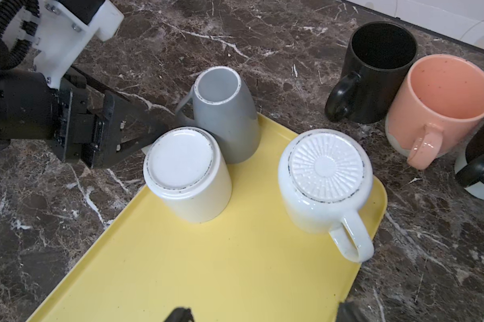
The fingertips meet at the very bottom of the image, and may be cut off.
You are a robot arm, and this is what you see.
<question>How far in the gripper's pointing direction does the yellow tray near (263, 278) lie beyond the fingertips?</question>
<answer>around 0.154 metres</answer>
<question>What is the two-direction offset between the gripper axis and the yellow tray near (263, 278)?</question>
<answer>0.002 metres to the right and 0.156 metres down</answer>
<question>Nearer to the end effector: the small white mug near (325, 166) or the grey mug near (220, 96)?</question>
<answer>the small white mug</answer>
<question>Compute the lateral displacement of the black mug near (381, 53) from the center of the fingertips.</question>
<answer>0.163 metres to the right</answer>
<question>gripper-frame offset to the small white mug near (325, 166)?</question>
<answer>0.062 metres to the right, 0.033 metres down and 0.172 metres forward</answer>
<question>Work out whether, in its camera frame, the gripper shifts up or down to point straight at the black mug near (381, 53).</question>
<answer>up</answer>
